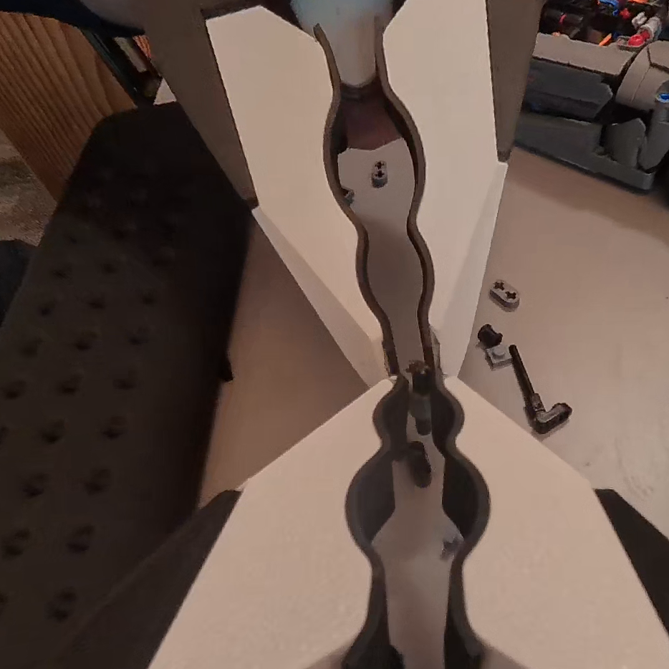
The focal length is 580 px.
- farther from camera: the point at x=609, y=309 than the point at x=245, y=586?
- yes
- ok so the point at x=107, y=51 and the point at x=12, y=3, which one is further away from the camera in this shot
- the point at x=107, y=51
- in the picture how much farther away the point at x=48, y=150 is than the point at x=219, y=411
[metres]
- 0.490 m
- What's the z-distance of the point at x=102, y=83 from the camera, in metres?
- 0.670 m
